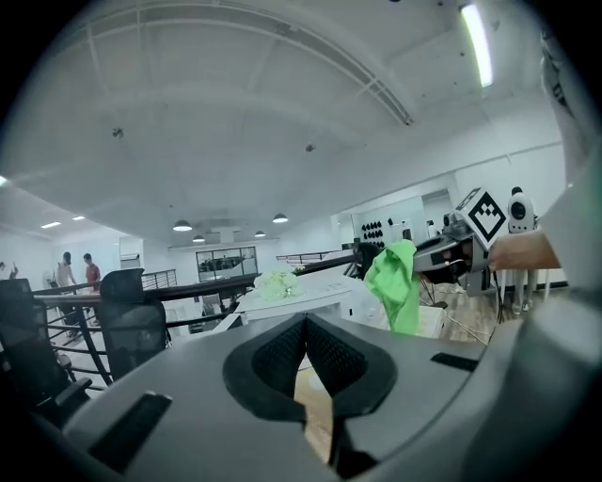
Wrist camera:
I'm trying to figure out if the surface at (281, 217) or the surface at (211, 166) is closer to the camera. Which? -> The surface at (211, 166)
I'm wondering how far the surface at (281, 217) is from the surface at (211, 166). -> 8 feet
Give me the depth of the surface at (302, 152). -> 10 feet
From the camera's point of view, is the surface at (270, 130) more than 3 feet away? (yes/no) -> Yes
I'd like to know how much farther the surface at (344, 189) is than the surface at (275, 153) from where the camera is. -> 2 feet
